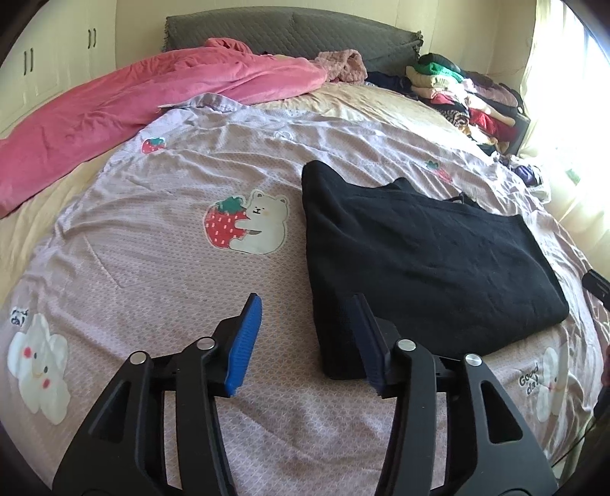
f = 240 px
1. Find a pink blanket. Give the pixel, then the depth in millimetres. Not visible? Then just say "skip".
<133, 107>, 421 millimetres
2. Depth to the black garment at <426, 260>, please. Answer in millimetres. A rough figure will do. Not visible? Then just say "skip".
~204 millimetres
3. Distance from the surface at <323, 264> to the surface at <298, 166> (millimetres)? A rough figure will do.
~176 millimetres
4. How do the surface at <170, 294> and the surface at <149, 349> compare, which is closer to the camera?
the surface at <149, 349>
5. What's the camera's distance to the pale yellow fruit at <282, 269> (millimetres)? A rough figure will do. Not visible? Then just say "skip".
skip
